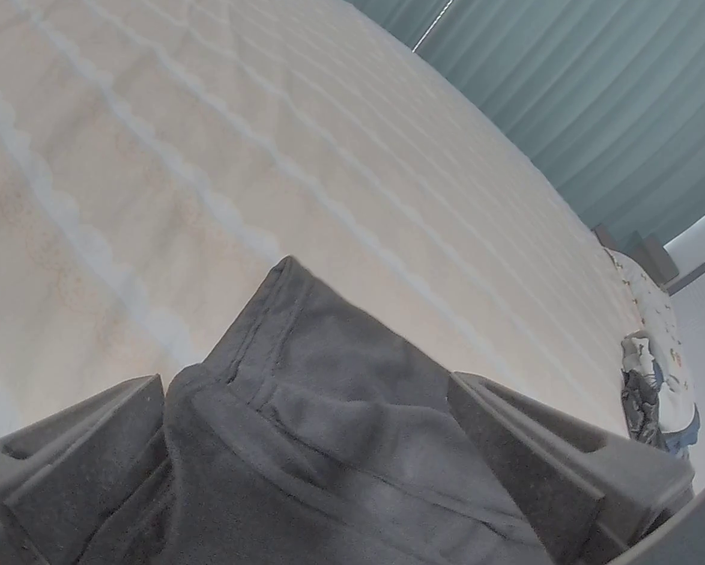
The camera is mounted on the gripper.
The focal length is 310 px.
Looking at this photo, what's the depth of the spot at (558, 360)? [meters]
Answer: 0.360 m
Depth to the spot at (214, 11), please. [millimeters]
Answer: 294 mm
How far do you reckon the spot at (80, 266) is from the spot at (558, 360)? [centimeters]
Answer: 46.5 cm
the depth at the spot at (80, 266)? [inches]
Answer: 4.3 in
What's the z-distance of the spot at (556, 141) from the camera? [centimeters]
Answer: 128.2 cm
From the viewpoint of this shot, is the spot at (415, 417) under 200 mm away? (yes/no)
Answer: yes
